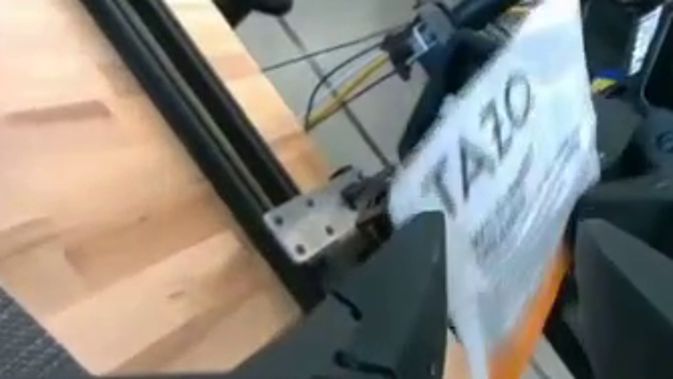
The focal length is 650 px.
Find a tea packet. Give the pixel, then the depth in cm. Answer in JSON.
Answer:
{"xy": [504, 174], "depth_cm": 13.3}

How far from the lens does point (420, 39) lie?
2.865 feet

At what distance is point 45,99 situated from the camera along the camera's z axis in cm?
49.0

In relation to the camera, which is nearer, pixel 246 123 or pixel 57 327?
pixel 57 327

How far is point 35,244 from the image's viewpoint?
1.384 feet

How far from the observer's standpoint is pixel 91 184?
47.9cm

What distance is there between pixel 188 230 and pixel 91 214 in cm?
7.4

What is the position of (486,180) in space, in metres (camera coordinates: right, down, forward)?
(0.030, -0.002, 0.129)

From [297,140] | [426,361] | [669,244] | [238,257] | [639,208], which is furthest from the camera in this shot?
[297,140]

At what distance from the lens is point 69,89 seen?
51.2cm

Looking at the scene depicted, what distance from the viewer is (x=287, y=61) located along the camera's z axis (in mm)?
2744

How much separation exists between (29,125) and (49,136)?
0.044ft

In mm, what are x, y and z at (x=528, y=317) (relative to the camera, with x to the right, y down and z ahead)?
(47, 31, 156)

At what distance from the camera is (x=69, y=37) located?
54.4cm

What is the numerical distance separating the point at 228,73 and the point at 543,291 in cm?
55.3

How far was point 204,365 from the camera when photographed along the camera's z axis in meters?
0.46

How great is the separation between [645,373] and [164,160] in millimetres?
497

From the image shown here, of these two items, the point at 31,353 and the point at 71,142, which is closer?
the point at 31,353
